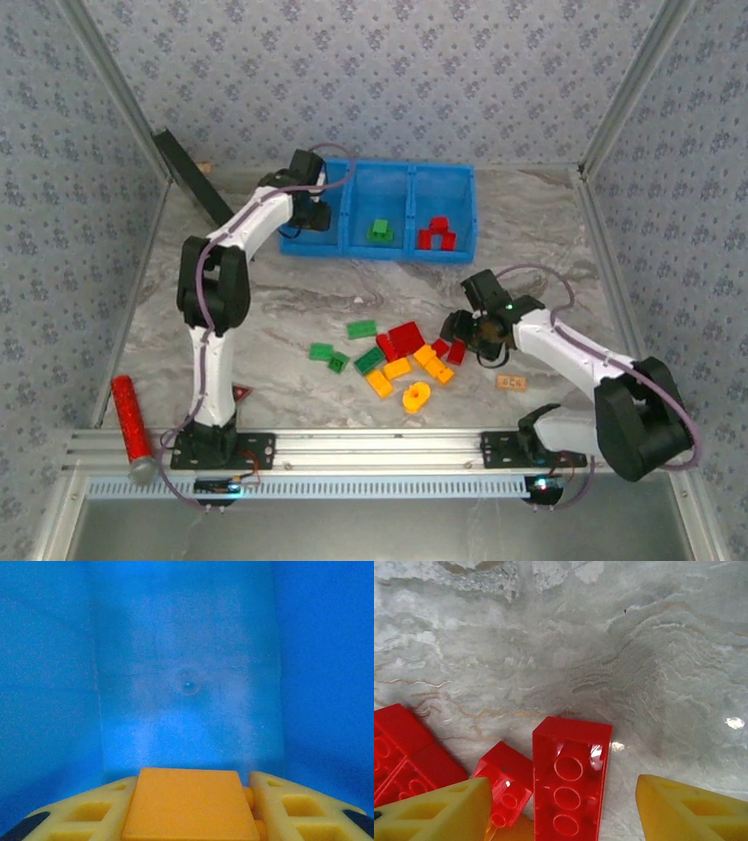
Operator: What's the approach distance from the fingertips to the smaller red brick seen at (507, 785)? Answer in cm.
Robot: 1.5cm.
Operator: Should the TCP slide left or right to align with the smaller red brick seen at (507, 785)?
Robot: Left.
